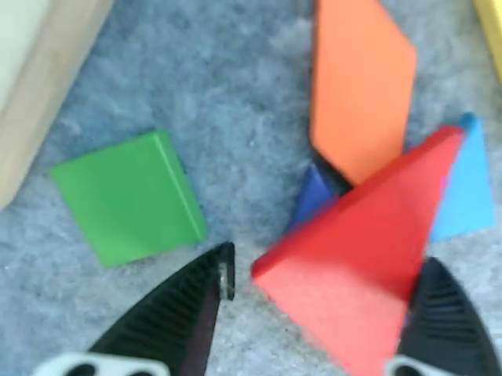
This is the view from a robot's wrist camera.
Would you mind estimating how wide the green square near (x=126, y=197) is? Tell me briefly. About 0.036 m, judging by the image.
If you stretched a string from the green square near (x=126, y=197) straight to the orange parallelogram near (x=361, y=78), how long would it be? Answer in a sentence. It's about 0.072 m.
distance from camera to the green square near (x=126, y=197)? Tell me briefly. Around 0.103 m.
